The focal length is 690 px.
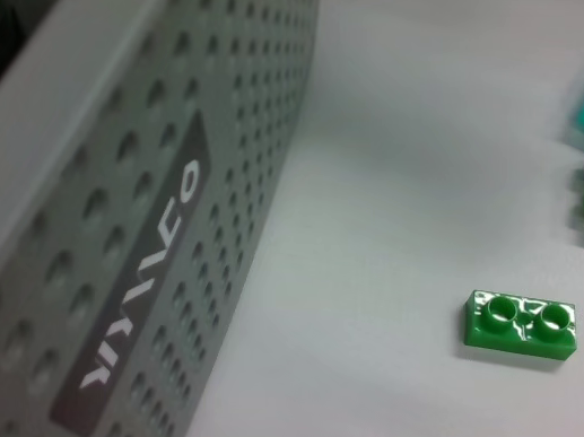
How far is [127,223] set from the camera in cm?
10.5

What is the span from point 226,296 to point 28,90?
0.13 metres

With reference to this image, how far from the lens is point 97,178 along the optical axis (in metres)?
0.09

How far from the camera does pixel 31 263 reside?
0.08 m

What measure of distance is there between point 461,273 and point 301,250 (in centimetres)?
5.4

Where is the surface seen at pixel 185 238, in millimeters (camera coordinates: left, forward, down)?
(21, 136, 4)

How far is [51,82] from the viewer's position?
0.07 metres

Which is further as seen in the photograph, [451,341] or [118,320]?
[451,341]

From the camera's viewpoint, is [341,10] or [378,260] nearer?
[378,260]

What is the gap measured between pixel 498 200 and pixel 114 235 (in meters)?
0.18

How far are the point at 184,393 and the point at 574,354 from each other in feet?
0.41

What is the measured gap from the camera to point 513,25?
0.959 ft

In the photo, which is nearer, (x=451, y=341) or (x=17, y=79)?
(x=17, y=79)

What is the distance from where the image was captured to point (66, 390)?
102mm

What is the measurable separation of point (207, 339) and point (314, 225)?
0.07m

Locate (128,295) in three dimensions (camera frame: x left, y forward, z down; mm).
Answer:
(27, 114, 13)

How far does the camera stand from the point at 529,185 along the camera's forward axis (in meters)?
0.25

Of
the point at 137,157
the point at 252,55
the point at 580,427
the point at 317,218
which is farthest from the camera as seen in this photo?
the point at 317,218

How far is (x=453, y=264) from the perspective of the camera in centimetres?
23.6

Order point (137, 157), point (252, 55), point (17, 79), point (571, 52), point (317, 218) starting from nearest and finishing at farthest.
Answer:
point (17, 79)
point (137, 157)
point (252, 55)
point (317, 218)
point (571, 52)

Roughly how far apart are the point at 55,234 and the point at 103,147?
0.043ft

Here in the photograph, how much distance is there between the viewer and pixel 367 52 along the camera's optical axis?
0.28 meters

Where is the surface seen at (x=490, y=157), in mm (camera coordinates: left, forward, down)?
(-73, 259, -22)
